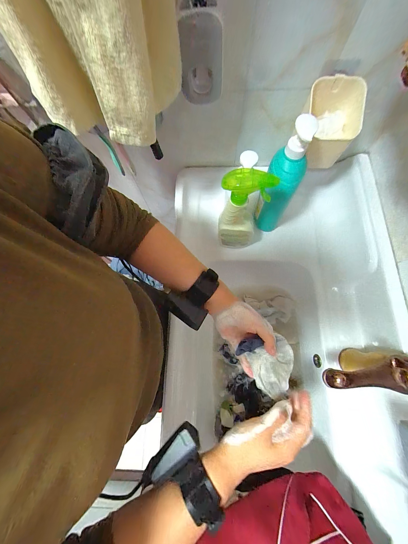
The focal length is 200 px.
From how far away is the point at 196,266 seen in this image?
0.34 m

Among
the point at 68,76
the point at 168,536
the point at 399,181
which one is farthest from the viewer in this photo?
the point at 399,181

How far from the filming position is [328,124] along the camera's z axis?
1.308 feet

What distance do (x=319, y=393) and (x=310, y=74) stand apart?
0.68 meters

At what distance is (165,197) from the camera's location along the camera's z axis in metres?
0.72

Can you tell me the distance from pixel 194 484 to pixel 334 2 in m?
0.92

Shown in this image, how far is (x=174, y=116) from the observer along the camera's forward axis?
0.45m

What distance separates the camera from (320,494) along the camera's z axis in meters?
0.34

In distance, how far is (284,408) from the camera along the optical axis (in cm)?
27.4

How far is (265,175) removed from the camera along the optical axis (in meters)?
0.34

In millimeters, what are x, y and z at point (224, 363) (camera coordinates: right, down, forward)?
(57, 255, 566)

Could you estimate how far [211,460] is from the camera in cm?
25.8

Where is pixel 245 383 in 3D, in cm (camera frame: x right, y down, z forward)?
(11.0, 29.7, 54.2)

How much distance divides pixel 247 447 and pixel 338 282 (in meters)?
0.43

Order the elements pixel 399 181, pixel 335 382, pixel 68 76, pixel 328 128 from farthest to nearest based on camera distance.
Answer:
pixel 399 181
pixel 328 128
pixel 335 382
pixel 68 76

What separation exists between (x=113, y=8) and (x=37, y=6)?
85mm

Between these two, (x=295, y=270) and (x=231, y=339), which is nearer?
(x=231, y=339)

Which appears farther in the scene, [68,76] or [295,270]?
[295,270]

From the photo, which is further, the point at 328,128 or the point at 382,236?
the point at 382,236

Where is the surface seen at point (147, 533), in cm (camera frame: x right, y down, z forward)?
(-6.0, 27.7, 21.5)

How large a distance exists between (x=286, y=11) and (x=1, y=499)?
0.79 meters

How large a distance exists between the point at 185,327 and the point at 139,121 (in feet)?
1.57

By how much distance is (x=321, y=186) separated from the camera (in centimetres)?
57.2
